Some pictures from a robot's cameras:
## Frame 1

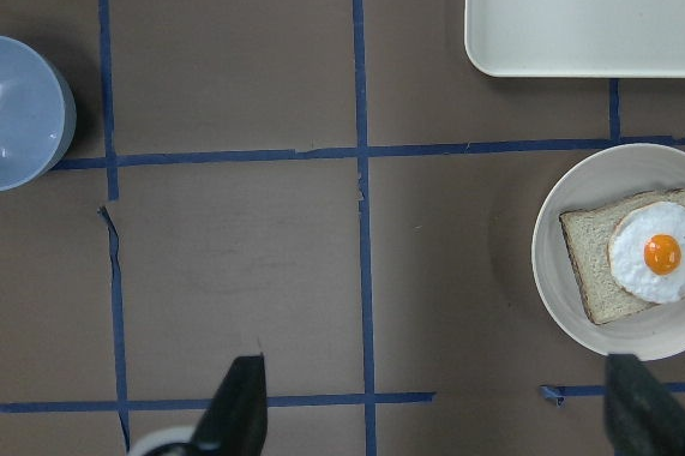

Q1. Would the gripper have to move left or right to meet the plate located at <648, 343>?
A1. right

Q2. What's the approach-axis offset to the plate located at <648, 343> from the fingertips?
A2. about 34.2 cm

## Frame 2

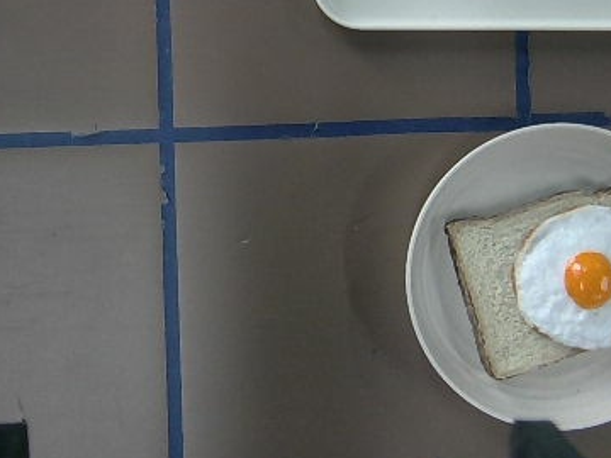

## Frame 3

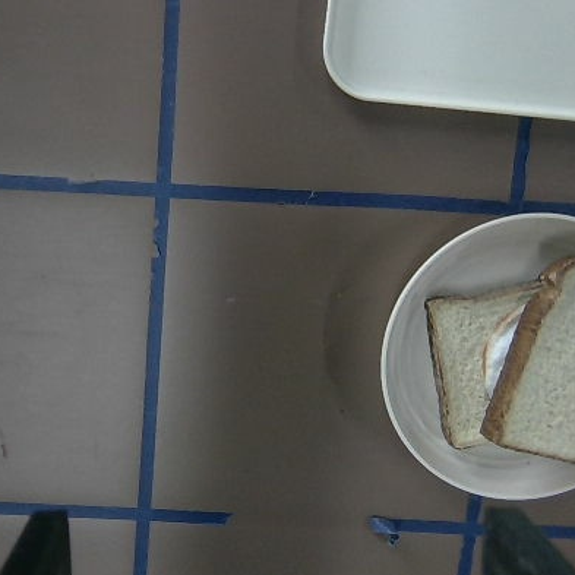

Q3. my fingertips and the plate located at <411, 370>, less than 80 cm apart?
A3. yes

